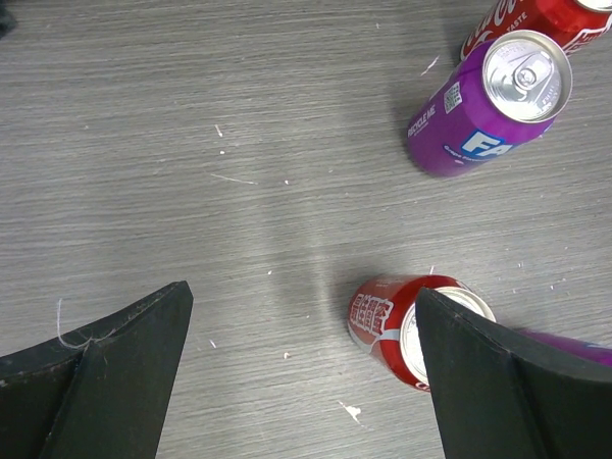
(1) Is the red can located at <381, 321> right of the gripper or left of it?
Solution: My answer: right.
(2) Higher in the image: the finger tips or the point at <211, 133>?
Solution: In the image, the point at <211, 133> appears higher than the finger tips.
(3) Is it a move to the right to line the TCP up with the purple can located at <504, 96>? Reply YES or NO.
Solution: YES.
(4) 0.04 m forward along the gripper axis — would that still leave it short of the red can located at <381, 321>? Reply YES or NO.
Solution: NO.
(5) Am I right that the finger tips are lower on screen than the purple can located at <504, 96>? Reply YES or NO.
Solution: YES.
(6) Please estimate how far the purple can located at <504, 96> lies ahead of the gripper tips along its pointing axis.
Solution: Still 4.8 in.
